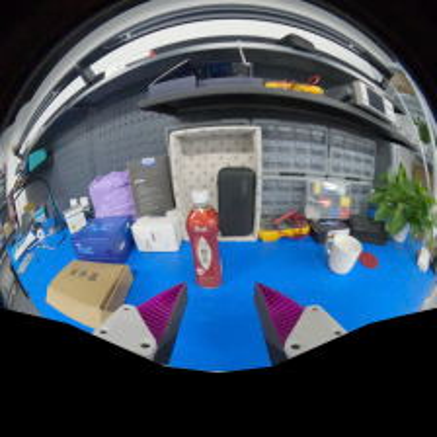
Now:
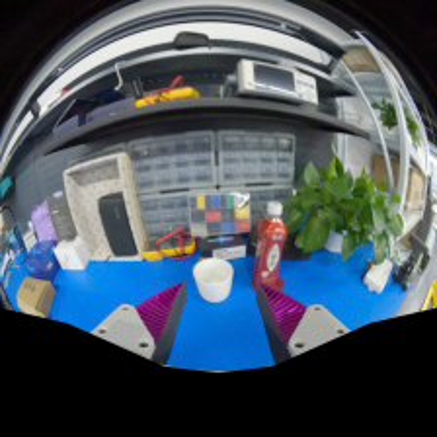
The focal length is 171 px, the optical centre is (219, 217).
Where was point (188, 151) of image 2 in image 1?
[307, 140]
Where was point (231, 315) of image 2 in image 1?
[355, 283]
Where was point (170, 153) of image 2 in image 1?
[292, 138]
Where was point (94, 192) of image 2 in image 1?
[204, 164]
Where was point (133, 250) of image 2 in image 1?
[249, 230]
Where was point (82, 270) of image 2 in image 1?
[175, 251]
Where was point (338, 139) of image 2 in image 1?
[393, 148]
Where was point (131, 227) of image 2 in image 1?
[256, 203]
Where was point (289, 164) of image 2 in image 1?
[371, 166]
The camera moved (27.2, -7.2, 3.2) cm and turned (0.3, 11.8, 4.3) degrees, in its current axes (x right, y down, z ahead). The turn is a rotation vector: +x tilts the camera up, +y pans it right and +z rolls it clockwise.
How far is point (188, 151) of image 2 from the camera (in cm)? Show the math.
Same point in image 1: (307, 140)
Lens distortion: too large to triangulate
Estimated depth ≈ 49.3 cm
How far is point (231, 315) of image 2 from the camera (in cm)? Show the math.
Same point in image 1: (355, 283)
Lens distortion: too large to triangulate
Estimated depth ≈ 34.2 cm
